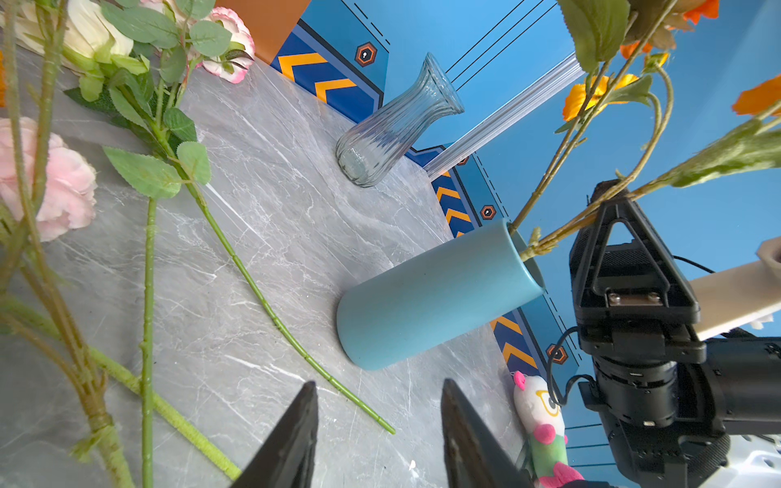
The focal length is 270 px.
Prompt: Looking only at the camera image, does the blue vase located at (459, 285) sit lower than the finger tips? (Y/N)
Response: N.

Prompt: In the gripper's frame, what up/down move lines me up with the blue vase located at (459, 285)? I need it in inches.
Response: The gripper should go 2.2in down.

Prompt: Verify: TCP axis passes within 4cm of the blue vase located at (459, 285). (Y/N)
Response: N

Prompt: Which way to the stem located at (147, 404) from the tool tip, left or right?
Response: Pretty sure it's left.

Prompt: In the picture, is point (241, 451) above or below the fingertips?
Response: Point (241, 451) appears below the fingertips in the picture.

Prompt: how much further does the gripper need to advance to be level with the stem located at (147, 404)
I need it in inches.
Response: 2.0in forward.

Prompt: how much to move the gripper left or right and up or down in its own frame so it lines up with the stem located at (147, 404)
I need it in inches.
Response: Move the gripper 5.7in left and 3.0in down.

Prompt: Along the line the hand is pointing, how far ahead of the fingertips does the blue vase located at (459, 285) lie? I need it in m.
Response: Approximately 0.139m.

